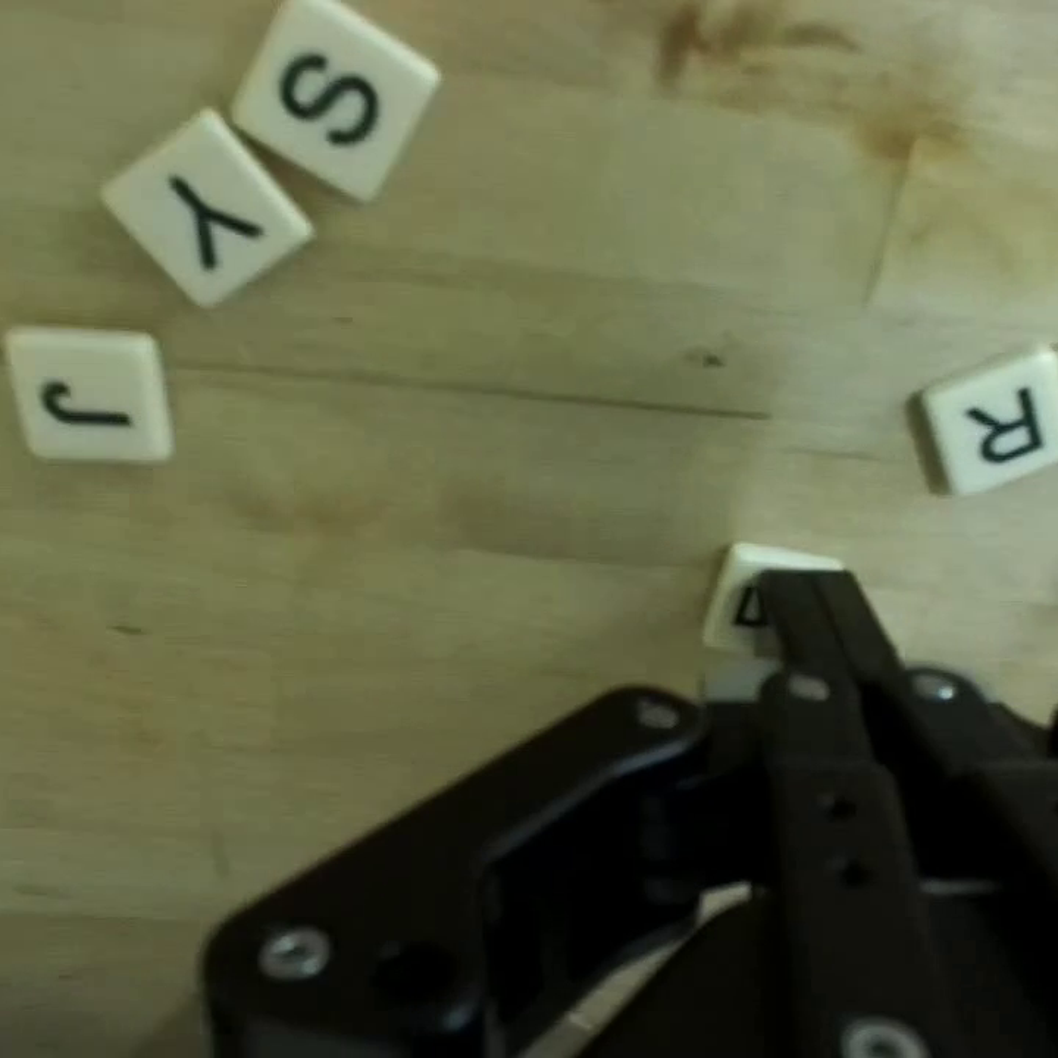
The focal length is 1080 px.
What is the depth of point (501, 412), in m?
0.16
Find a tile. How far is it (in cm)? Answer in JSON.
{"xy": [197, 200], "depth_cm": 13.5}
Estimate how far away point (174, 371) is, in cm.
15.1
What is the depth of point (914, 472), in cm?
16.5
